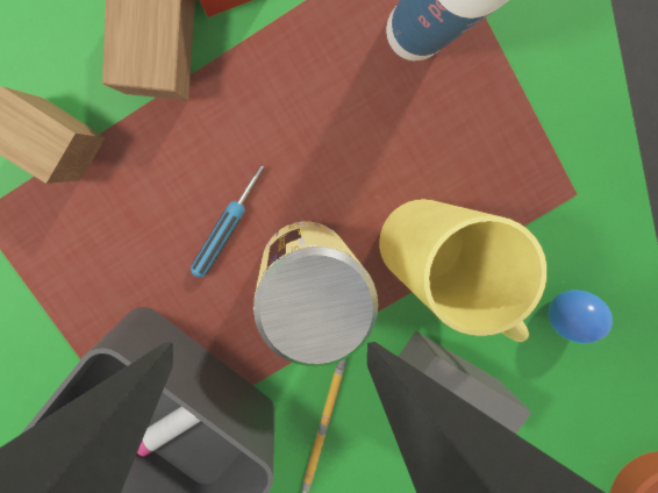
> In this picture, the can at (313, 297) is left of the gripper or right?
right
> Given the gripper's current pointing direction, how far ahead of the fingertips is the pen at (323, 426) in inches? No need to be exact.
around 7 inches
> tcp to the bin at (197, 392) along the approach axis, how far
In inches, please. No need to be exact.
around 5 inches
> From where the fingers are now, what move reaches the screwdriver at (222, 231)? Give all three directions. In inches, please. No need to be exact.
left: 2 inches, up: 1 inch, forward: 7 inches
